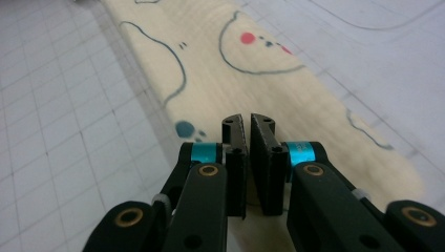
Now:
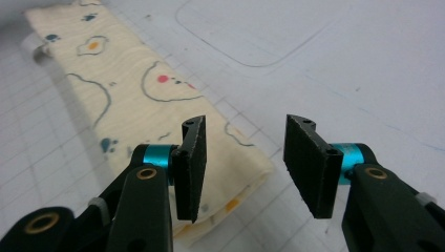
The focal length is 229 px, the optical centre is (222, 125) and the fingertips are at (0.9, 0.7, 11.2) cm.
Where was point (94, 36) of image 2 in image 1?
out of view
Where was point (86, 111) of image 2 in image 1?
[152, 80]
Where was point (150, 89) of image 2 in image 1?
[231, 54]
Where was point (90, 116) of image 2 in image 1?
[159, 87]
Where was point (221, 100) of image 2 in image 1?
[323, 72]
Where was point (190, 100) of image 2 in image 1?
[288, 73]
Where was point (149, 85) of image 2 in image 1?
[229, 48]
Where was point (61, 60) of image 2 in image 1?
[117, 8]
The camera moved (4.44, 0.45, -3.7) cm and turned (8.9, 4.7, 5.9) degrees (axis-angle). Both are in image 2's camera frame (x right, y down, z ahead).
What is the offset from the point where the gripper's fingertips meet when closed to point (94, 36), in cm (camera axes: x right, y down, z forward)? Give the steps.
Same point in image 1: out of view, so can't triangulate
Estimated depth: about 21.8 cm
Right of the camera = (x - centre x) * depth / focal length = (94 - 222) * 21.8 / 229 = -12.2 cm
Down from the camera = (y - centre y) * depth / focal length = (36 - 125) * 21.8 / 229 = -8.5 cm
Offset = (right, down, depth) - fingertips = (-12.2, -8.5, 21.8) - (0.9, 0.7, 11.2) = (-13.1, -9.2, 10.6) cm
If I closed now, would that point be between the fingertips? no
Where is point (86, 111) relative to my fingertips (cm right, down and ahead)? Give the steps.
Same point in image 1: (152, 80)
Lens distortion: small
Corrected for the turn = (152, 80) rotated by (-8.9, -4.7, -5.9) degrees = (130, 124)
Shift in x = 130 - 86 = 44 px
Pixels from centre = 130 - 222 = -92 px
Depth = (focal length * move right - pixels from centre * move ahead) / shift = (229 * 4.44 - (-92) * (-3.7)) / 44 = (1016.76 - 340.4) / 44 = 676.36 / 44 = 15.4 cm
Right of the camera = (x - centre x) * depth / focal length = (86 - 222) * 15.4 / 229 = -9.1 cm
Down from the camera = (y - centre y) * depth / focal length = (111 - 125) * 15.4 / 229 = -0.9 cm
Offset = (right, down, depth) - fingertips = (-9.1, -0.9, 15.4) - (0.9, 0.7, 11.2) = (-10.0, -1.6, 4.2) cm
If I closed now, would that point be between the fingertips? no
